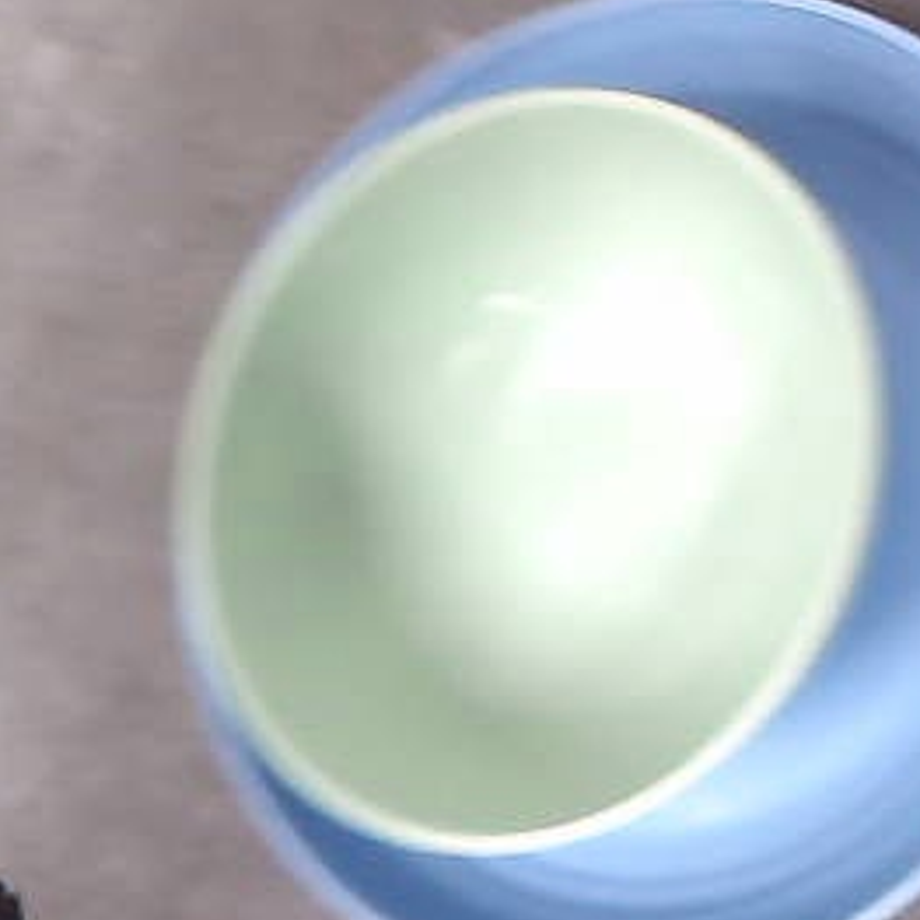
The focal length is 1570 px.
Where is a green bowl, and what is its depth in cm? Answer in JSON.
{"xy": [529, 453], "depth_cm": 33.8}
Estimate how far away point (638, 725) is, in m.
0.30
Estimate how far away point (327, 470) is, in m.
0.33
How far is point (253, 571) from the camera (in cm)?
31.1
